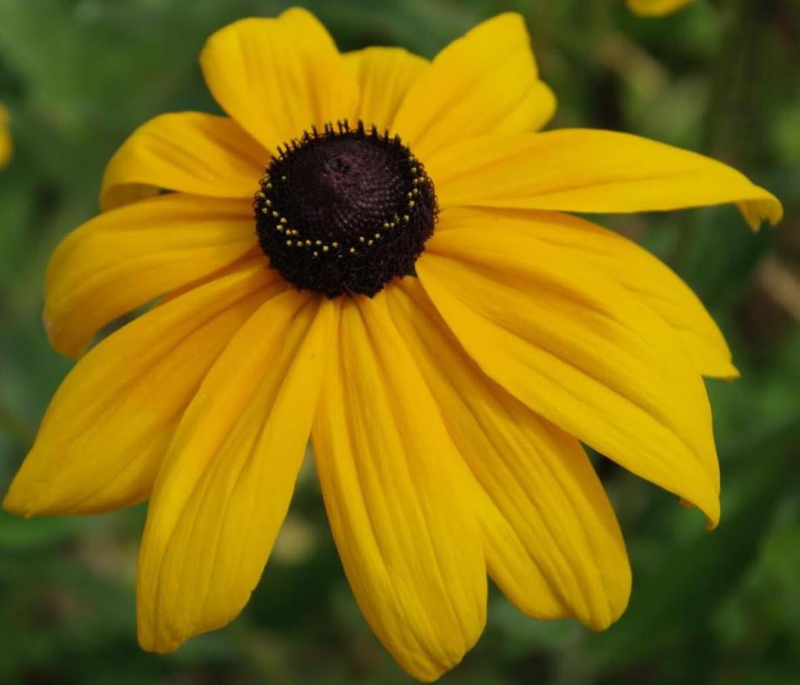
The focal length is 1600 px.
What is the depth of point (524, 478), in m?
0.147
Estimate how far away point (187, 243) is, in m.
0.163
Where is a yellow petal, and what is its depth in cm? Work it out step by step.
Position in the image: (398, 496)
Opposite edges: (349, 300), (440, 674)
Size in pixels = sqrt((440 - 349)^2 + (674 - 300)^2) = 385 px
Physical size ≈ 3.4 cm
Depth = focal length * physical size / size in pixels = 1600 * 3.4 / 385 = 14.1 cm
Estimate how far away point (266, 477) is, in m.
0.144
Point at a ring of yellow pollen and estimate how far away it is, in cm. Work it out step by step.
Position in the image: (344, 210)
Opposite edges: (256, 229), (435, 192)
Size in pixels = sqrt((435 - 256)^2 + (229 - 192)^2) = 183 px
Physical size ≈ 1.8 cm
Depth = focal length * physical size / size in pixels = 1600 * 1.8 / 183 = 15.7 cm
